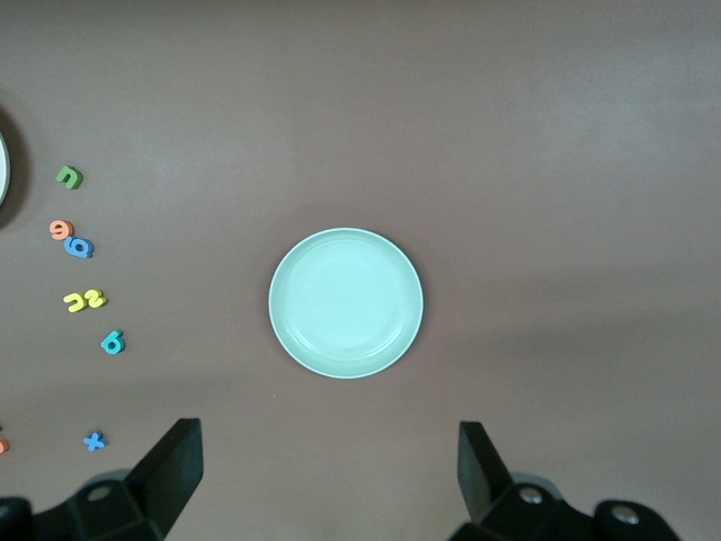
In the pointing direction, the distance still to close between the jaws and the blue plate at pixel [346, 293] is 41.7 cm.
